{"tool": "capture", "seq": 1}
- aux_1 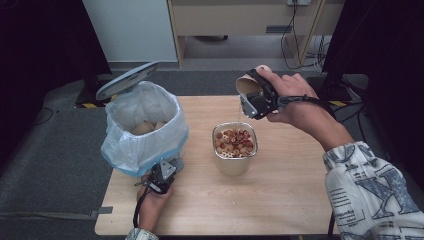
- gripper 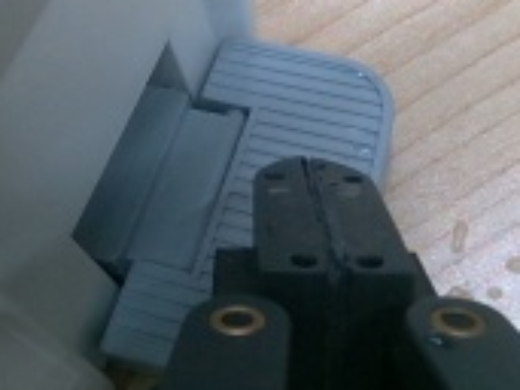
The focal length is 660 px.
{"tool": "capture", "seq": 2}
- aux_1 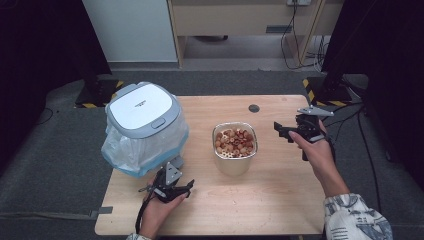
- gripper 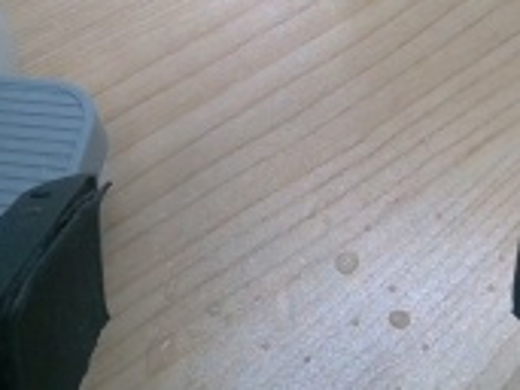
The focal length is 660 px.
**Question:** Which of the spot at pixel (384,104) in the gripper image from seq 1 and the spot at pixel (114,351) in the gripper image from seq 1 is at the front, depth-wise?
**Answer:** Pretty sure it's the spot at pixel (114,351) in the gripper image from seq 1.

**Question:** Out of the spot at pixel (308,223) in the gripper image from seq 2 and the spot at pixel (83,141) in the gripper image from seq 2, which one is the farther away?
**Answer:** The spot at pixel (308,223) in the gripper image from seq 2.

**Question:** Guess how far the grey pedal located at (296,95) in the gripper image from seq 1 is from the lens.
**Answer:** Somewhere near 5.2 inches.

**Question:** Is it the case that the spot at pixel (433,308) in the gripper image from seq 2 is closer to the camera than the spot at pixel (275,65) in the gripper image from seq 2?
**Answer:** yes

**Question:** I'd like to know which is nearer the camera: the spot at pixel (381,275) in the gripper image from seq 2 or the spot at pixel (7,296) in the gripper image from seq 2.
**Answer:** The spot at pixel (7,296) in the gripper image from seq 2 is the nearer one.

